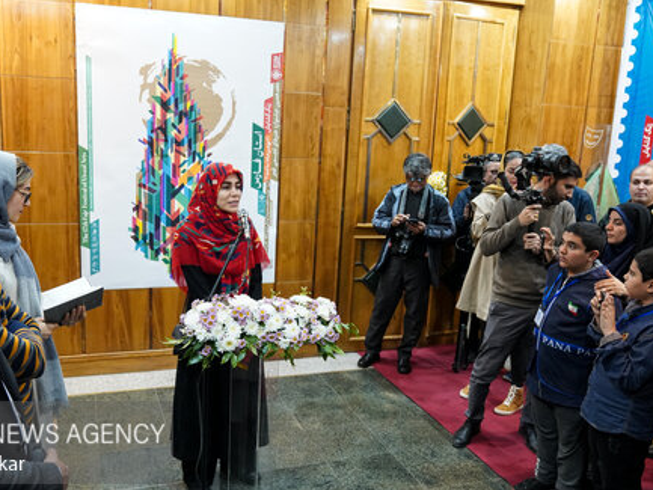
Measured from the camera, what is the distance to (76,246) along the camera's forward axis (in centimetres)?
401

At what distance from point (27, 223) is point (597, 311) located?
3.62m

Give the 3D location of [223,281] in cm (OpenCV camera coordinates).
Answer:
(-50, 18, 267)

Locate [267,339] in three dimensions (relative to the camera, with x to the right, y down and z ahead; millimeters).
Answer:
(-229, 369, 2138)

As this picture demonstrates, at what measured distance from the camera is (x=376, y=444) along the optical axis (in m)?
3.40

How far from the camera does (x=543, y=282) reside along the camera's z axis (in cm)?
325

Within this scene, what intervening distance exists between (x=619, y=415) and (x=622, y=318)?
0.39m

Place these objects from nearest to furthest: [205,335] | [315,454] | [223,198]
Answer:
[205,335] < [223,198] < [315,454]

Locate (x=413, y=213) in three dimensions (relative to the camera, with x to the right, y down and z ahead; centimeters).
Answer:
(70, -25, 451)

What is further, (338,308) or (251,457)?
(338,308)

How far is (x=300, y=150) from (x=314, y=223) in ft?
2.04

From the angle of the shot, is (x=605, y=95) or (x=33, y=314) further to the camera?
(x=605, y=95)

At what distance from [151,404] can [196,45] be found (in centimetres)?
261

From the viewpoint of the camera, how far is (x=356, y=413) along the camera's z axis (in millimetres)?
3783

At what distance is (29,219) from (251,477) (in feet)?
8.59

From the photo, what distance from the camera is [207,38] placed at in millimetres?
4134

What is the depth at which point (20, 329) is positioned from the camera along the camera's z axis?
1678mm

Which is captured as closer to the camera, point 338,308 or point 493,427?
point 493,427

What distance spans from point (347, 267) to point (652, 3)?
326cm

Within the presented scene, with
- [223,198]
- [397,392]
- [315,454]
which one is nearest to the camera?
[223,198]

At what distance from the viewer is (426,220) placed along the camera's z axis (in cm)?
447

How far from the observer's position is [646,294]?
230cm

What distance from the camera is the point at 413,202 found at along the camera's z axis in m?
4.52
